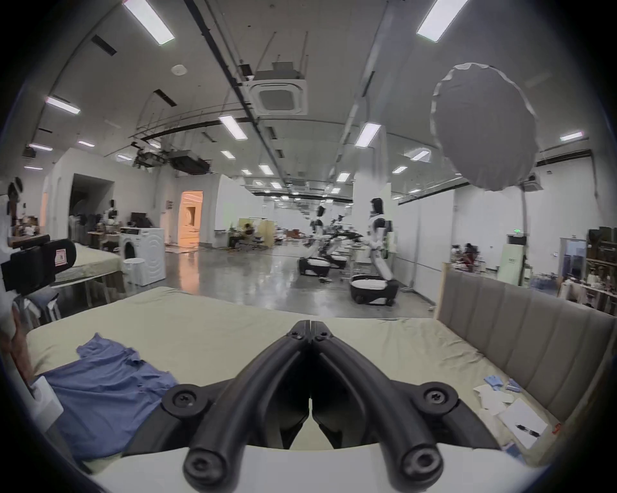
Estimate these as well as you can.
Give me the depth of the surface at <441, 132>. (in meters) A rough figure will do. -> 0.9 m
does the surface at <273, 327> exceed 0.4 m in distance from the camera -> Yes
Which is further into the scene, the surface at <393, 215> or the surface at <187, 271>? -> The surface at <393, 215>
Which is farther from the spot the photo was taken from, the surface at <440, 216> or the surface at <230, 180>? -> The surface at <230, 180>
